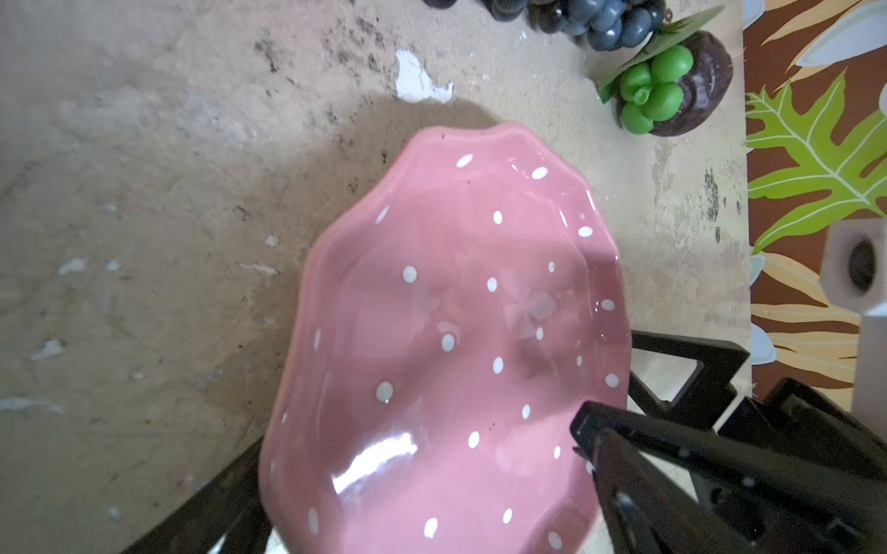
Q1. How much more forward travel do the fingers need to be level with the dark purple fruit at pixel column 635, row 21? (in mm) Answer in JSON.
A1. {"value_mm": 163}

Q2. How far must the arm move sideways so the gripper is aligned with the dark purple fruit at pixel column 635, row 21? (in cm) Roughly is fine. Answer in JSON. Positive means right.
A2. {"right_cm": 11}

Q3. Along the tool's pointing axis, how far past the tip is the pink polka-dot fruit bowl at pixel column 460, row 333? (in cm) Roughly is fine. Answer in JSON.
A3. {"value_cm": 4}

